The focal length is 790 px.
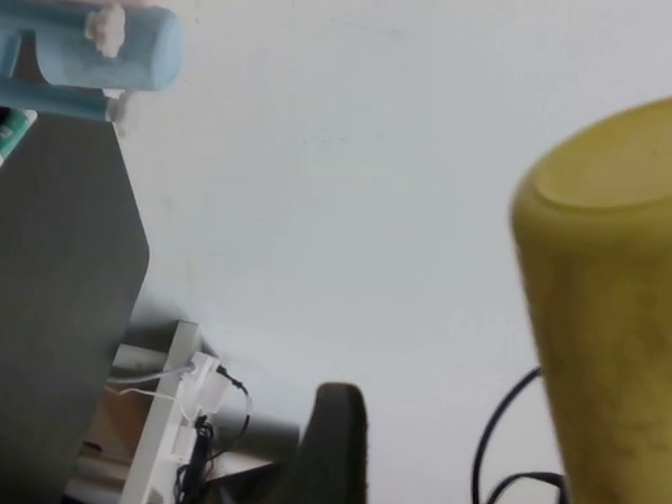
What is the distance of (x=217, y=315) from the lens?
1093 mm

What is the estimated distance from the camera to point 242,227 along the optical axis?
92.9cm

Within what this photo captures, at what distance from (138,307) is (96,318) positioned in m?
0.25

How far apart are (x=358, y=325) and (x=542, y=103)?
43.9cm

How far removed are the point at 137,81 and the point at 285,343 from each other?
2.098 ft

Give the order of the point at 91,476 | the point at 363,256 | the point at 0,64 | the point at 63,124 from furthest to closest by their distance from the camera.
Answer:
the point at 91,476 > the point at 363,256 > the point at 63,124 > the point at 0,64

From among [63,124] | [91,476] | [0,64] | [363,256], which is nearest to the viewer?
[0,64]

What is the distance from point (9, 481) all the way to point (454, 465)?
2.444ft

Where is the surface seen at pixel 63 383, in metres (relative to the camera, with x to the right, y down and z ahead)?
(-0.278, 0.134, 0.802)

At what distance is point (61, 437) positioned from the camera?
82.9 centimetres

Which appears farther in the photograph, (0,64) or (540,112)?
(540,112)

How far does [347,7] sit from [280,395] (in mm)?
716

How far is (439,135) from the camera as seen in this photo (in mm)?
750

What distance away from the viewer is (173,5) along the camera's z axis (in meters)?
0.70

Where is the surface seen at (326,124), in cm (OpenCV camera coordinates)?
(-0.9, -12.5, 77.0)

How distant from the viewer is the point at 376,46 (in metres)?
0.69

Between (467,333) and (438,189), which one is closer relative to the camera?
(438,189)

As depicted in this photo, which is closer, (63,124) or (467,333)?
(63,124)

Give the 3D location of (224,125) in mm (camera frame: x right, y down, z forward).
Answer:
(-114, -129, 802)

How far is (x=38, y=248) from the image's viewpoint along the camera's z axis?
0.68m

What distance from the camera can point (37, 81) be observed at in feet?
2.01

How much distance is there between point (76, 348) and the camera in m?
0.81

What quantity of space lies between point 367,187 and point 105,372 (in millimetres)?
380
